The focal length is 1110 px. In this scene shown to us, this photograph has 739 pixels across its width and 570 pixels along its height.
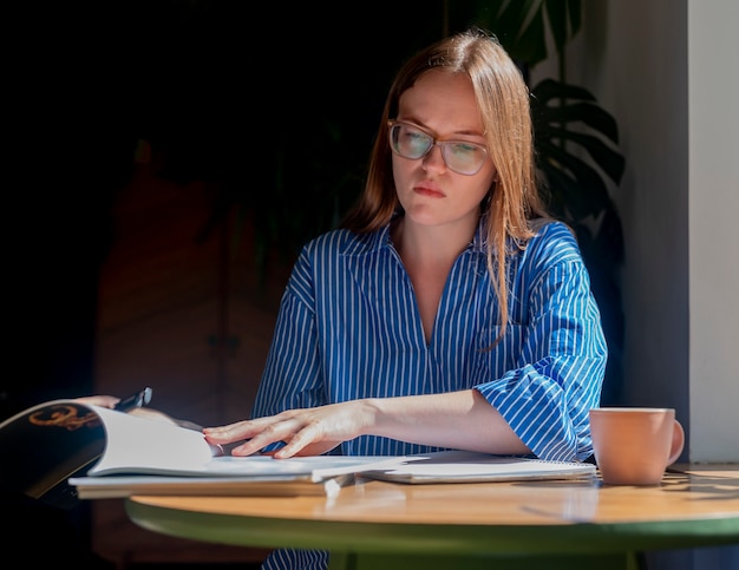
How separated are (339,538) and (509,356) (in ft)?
2.75

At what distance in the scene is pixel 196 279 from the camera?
14.8 ft

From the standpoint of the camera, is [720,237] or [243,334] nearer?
[720,237]

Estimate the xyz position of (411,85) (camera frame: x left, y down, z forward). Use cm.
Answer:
(-7, -33, 182)

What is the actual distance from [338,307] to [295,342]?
9 centimetres

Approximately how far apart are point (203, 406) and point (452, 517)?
3.62 meters

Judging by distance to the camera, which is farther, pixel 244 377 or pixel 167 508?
pixel 244 377

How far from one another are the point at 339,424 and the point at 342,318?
0.46m

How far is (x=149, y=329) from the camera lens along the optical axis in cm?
445

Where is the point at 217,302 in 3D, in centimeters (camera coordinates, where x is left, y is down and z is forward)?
(62, 7, 452)

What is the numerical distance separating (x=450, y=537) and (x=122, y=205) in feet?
12.6

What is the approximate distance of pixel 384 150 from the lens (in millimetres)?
1908

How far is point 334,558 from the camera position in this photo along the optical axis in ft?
3.59

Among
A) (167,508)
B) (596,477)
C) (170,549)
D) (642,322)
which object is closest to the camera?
(167,508)

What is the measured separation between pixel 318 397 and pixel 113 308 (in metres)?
2.81

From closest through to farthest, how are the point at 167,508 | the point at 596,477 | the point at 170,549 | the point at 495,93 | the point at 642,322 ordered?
the point at 167,508
the point at 596,477
the point at 495,93
the point at 642,322
the point at 170,549

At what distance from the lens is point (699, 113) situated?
1.80m

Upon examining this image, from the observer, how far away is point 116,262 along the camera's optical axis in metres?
4.48

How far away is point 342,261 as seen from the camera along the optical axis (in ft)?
5.98

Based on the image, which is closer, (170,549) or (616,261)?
(616,261)

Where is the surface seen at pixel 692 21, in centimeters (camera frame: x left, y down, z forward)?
(-52, -43, 180)

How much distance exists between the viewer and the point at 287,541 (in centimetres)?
89

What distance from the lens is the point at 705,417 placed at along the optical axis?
1781 mm
